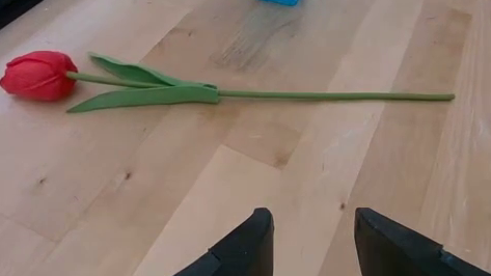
Operator: What advance is still needed to bring the fingertips level with the thin green stem at (228,93)? (in cm)
Robot: 15.9 cm
Operator: Before grasping the red tulip, what lateral and vertical alignment move is needed? (in cm)
Robot: 17.5 cm left, 3.7 cm up
Operator: Shift the hand to face the thin green stem at (228,93): how much over and up or down? (in cm)
Robot: 5.1 cm left, 2.4 cm up
Operator: Along the tool's pointing axis, how far past the tip is the red tulip? (in cm)
Robot: 13.0 cm
